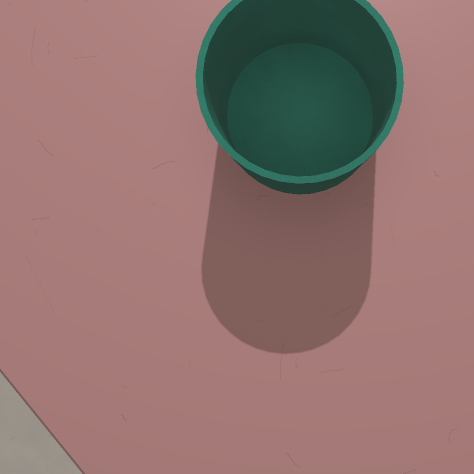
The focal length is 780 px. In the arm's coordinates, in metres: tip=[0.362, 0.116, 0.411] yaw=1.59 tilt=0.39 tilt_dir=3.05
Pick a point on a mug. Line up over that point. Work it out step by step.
Mug: at (299, 86)
Where the gripper would land: (289, 253)
Gap right in the image ≈ 0.006 m
Gap up in the image ≈ 0.093 m
Image right, in the arm's axes = (cos(yaw), sin(yaw)) = (cos(1.59), sin(1.59)) = (-0.019, 1.000)
Image up, in the arm's axes = (-sin(yaw), cos(yaw)) = (-1.000, -0.019)
Move = gap right × image right + gap up × image up = 0.006 × (-0.019, 1.000) + 0.093 × (-1.000, -0.019) = (-0.093, 0.004) m
Goal = tip + move = (0.362, 0.116) + (-0.093, 0.004) = (0.269, 0.120) m
Length of the move = √((-0.093)² + 0.004²) = 0.093 m
Lined up to begin with (within 0.02 m)? 0.093 ≥ 0.02, so no
